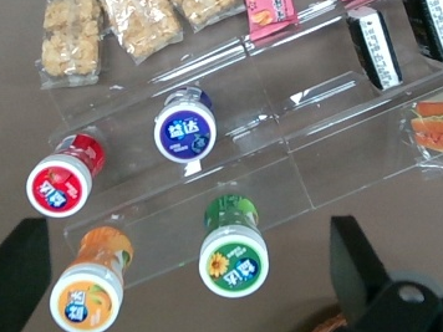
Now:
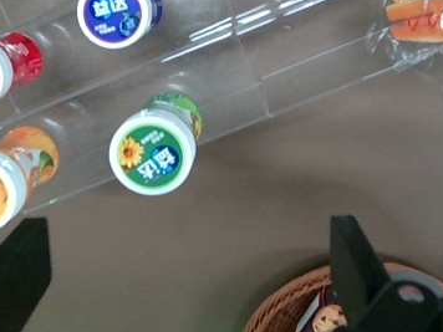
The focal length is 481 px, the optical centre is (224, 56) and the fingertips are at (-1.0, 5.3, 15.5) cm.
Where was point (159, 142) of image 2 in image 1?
[242, 255]
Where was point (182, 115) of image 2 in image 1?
[250, 222]
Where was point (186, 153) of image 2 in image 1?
[263, 262]
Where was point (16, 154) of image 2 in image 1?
[111, 263]
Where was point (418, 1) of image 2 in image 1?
[441, 123]
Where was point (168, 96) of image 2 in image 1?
[231, 199]
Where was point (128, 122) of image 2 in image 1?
[215, 240]
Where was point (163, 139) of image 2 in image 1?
[245, 253]
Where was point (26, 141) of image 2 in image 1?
[109, 243]
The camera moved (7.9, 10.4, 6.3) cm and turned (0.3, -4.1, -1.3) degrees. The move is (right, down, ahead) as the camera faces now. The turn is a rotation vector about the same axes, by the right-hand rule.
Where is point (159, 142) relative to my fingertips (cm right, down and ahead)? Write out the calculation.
Same point in image 1: (242, 255)
Lens distortion: small
Without the rotation = (242, 255) rotated by (-0.3, 4.1, 1.3) degrees = (272, 260)
Parallax in y = 260 − 142 = 118 px
Pixels from centre = 260 − 56 = 204 px
Depth = (focal length × move down − pixels from centre × move ahead) / parallax = (481 × 10.4 − 204 × 6.3) / 118 = (5002.4 − 1285.2) / 118 = 3717.2 / 118 = 31.5 cm
Right of the camera = (x − centre x) × depth / focal length = (159 − 224) × 31.5 / 481 = -4.3 cm
Down from the camera = (y − centre y) × depth / focal length = (142 − 56) × 31.5 / 481 = 5.6 cm
From the fingertips = (right, down, depth) − fingertips = (-4.3, 5.6, 31.5) − (-1.0, 5.3, 15.5) = (-3.3, 0.3, 16.0) cm
Would closing now pinch that exact spot? no
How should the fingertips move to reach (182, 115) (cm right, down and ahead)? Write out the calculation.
Same point in image 1: (250, 222)
Lens distortion: small
Without the rotation = (250, 222) rotated by (-0.3, 4.1, 1.3) degrees = (281, 227)
Parallax in y = 227 − 115 = 112 px
Pixels from centre = 227 − 56 = 171 px
Depth = (focal length × move down − pixels from centre × move ahead) / parallax = (481 × 10.4 − 171 × 6.3) / 112 = (5002.4 − 1077.3) / 112 = 3925.1 / 112 = 35.0 cm
Right of the camera = (x − centre x) × depth / focal length = (182 − 224) × 35.0 / 481 = -3.1 cm
Down from the camera = (y − centre y) × depth / focal length = (115 − 56) × 35.0 / 481 = 4.3 cm
From the fingertips = (right, down, depth) − fingertips = (-3.1, 4.3, 35.0) − (-1.0, 5.3, 15.5) = (-2.1, -1.0, 19.5) cm
Would closing now pinch that exact spot? no
